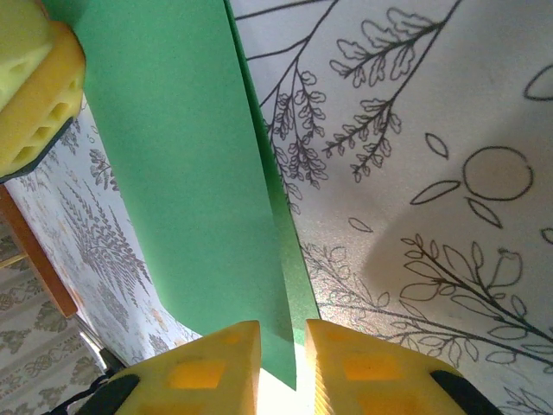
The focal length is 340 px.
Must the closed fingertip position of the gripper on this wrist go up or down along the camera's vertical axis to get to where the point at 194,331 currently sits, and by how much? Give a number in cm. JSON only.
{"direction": "down", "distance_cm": 2.7}

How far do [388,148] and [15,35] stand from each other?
10.6cm

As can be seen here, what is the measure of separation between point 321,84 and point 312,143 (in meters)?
0.01

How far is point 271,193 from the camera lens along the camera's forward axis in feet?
0.28

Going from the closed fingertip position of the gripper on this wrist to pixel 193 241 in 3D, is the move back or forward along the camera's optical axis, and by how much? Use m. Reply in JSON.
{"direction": "forward", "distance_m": 0.033}

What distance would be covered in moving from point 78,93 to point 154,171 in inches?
1.95

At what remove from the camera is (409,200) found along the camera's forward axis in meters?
0.06

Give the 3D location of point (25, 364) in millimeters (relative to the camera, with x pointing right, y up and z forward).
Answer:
(-469, -290, 617)

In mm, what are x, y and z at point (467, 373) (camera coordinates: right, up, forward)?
(39, -34, 69)

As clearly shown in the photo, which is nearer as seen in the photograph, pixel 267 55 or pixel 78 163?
pixel 267 55

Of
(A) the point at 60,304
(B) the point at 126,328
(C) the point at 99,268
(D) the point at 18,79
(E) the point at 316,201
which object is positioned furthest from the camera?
(A) the point at 60,304

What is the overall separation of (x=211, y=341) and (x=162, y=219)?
2.91 inches

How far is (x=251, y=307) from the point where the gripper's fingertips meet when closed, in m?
0.03

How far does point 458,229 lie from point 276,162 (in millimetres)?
41

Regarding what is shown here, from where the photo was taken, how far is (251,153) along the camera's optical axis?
8.4 cm

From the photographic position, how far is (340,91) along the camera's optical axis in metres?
0.06

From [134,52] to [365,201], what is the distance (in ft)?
0.27

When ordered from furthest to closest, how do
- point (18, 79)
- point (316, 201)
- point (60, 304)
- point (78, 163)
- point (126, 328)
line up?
point (60, 304) > point (126, 328) > point (78, 163) > point (18, 79) > point (316, 201)

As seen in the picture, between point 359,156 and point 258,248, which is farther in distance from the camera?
point 258,248

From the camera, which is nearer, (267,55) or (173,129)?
(267,55)

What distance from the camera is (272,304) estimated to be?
0.11m

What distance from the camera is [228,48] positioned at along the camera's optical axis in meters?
0.07

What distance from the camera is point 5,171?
132 millimetres

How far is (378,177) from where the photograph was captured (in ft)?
0.21

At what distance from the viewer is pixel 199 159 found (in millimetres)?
101

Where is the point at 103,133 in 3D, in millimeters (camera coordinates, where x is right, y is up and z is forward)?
(-75, 31, 142)

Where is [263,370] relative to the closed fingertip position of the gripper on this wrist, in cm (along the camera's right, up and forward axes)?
(-0.7, -3.2, 4.6)
